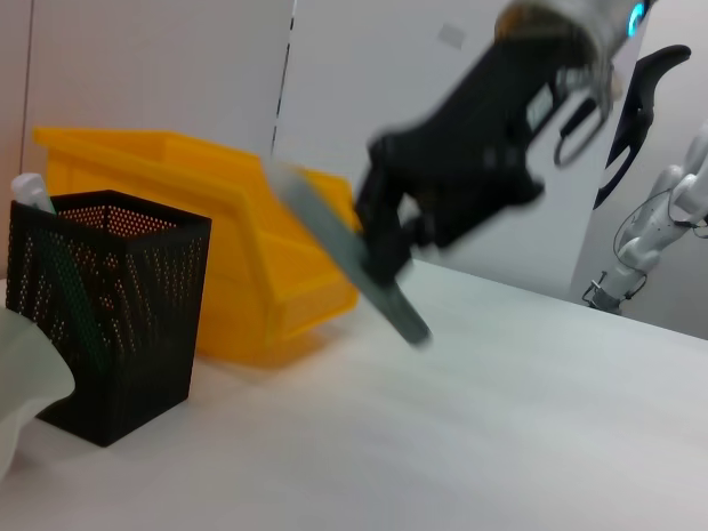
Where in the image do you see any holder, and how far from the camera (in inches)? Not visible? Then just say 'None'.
(112,311), 13.0 in
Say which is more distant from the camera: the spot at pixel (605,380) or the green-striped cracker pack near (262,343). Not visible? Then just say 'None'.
None
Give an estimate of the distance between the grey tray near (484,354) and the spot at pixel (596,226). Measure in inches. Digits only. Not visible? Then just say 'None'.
None
